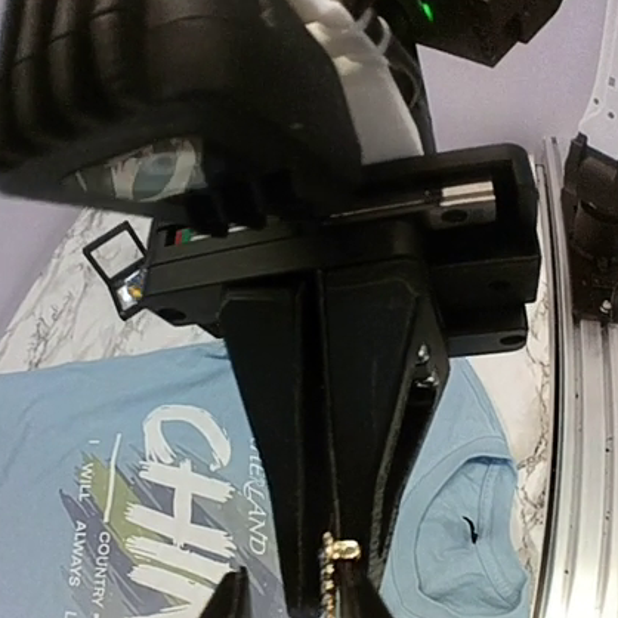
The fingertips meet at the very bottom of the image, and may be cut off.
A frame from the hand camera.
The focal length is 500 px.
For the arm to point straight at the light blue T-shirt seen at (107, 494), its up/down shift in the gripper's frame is 0.248 metres down.
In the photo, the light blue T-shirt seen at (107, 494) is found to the left of the gripper.
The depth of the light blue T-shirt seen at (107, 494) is 0.456 metres.
